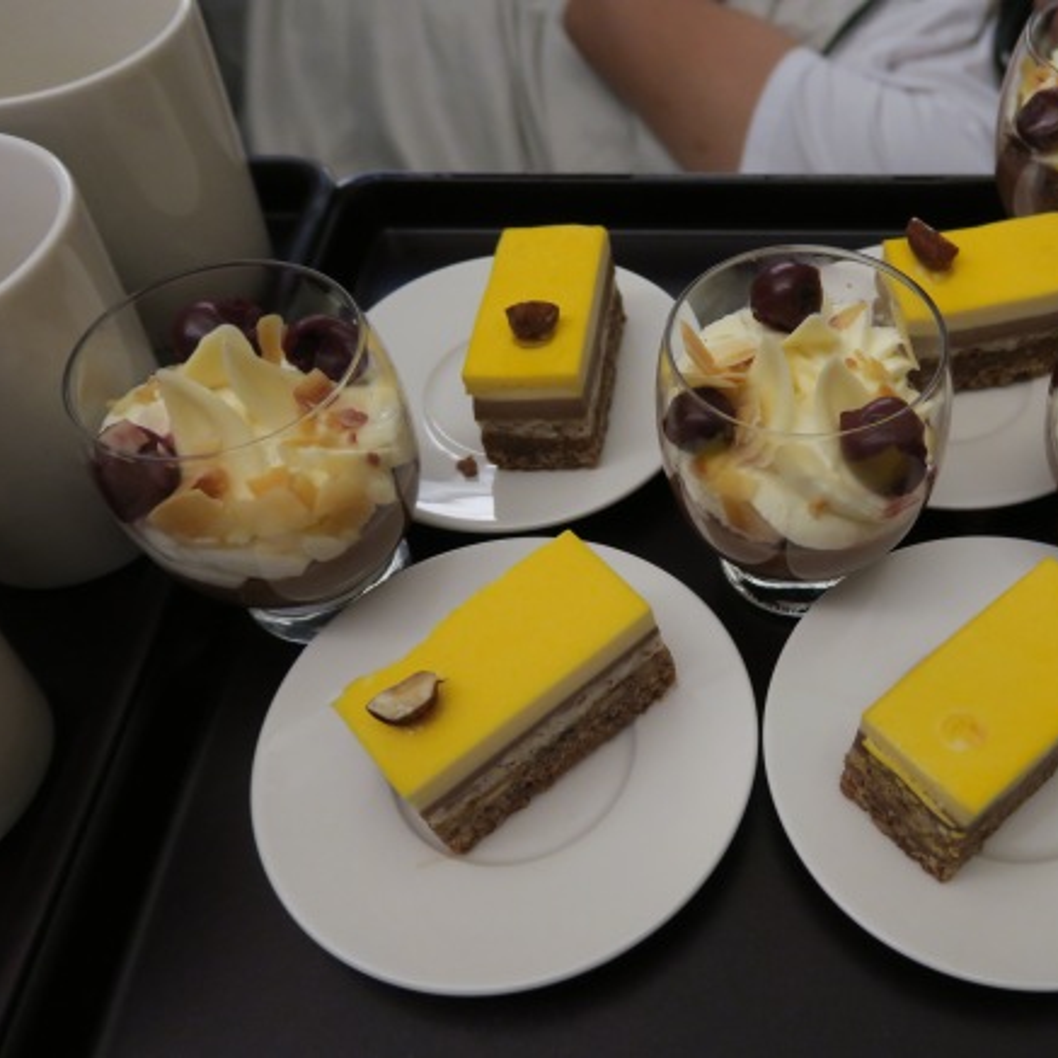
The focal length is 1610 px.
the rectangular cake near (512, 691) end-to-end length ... 79 millimetres
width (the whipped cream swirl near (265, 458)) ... 80 millimetres
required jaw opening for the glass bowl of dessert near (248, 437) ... 83 millimetres
